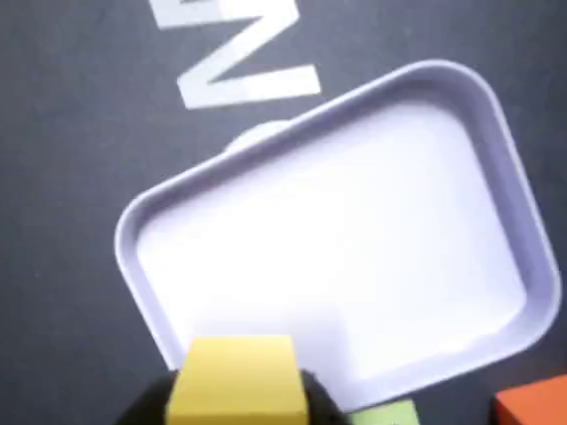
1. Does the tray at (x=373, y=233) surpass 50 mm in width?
Yep.
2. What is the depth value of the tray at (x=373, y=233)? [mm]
The tray at (x=373, y=233) sits about 106 mm away.
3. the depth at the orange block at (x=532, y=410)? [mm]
Maybe 102 mm.
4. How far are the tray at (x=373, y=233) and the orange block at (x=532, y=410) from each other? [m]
~0.071 m
